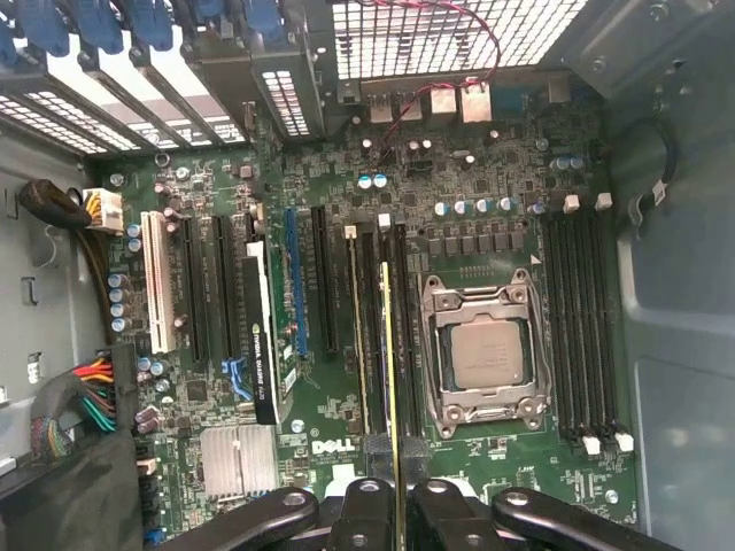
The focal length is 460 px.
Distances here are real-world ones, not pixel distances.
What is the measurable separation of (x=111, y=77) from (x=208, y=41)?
47mm

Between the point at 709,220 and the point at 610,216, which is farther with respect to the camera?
the point at 610,216

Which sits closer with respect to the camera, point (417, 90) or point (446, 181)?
point (417, 90)

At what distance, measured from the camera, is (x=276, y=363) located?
21.7 cm

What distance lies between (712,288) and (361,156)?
7.96 inches

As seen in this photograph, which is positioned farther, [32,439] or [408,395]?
[408,395]

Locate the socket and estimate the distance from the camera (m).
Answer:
(482, 357), 0.280 m

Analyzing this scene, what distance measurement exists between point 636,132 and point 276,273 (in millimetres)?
218

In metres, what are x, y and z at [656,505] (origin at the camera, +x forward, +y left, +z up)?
(0.274, -0.177, -0.136)

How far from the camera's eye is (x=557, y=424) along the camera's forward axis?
0.287 metres

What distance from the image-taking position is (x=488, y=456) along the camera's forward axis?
0.287 m

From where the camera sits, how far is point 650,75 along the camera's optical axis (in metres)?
0.214

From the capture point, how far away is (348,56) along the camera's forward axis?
0.223 meters

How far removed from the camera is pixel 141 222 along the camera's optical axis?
27.0cm

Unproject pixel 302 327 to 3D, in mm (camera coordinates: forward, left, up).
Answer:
(282, 39, -28)

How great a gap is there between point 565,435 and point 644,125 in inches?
7.46

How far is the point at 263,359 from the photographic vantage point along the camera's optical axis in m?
0.217

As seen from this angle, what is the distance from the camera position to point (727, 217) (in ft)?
0.677

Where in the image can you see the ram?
[389, 367]
